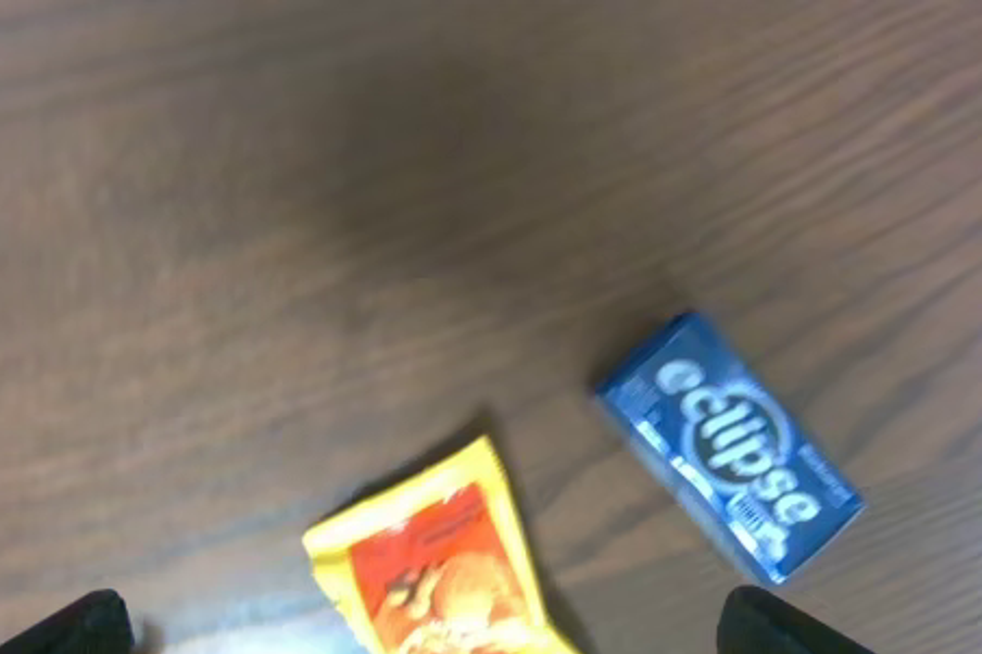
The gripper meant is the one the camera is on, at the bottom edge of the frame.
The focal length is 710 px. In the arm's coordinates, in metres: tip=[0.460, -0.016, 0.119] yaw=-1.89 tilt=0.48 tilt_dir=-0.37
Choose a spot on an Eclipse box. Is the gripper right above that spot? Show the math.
Eclipse box: pixel (731, 444)
Going straight down, the gripper lands at: (406, 527)
Error right in the picture ≈ 0.095 m
Error up in the picture ≈ 0.025 m
Picture right, in the arm's axes = (cos(yaw), sin(yaw)) = (cos(-1.89), sin(-1.89)) = (-0.314, -0.949)
Picture up, in the arm's axes = (-sin(yaw), cos(yaw)) = (0.949, -0.314)
Move = error right × picture right + error up × picture up = 0.095 × (-0.314, -0.949) + 0.025 × (0.949, -0.314) = (-0.006, -0.098) m
New position = tip + move = (0.460, -0.016) + (-0.006, -0.098) = (0.454, -0.114) m
Length of the move = √((-0.006)² + (-0.098)²) = 0.098 m
Lined up (within 0.02 m)? 0.098 ≥ 0.02, so no
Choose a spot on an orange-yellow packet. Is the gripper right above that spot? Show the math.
Orange-yellow packet: pixel (466, 587)
Going straight down, the gripper lands at: (406, 527)
Error right in the picture ≈ 0.018 m
Error up in the picture ≈ -0.015 m
Picture right, in the arm's axes = (cos(yaw), sin(yaw)) = (cos(-1.89), sin(-1.89)) = (-0.314, -0.949)
Picture up, in the arm's axes = (-sin(yaw), cos(yaw)) = (0.949, -0.314)
Move = error right × picture right + error up × picture up = 0.018 × (-0.314, -0.949) + (-0.015) × (0.949, -0.314) = (-0.020, -0.012) m
New position = tip + move = (0.460, -0.016) + (-0.020, -0.012) = (0.440, -0.028) m
Length of the move = √((-0.020)² + (-0.012)²) = 0.023 m
Lined up (within 0.02 m)? 0.023 ≥ 0.02, so no
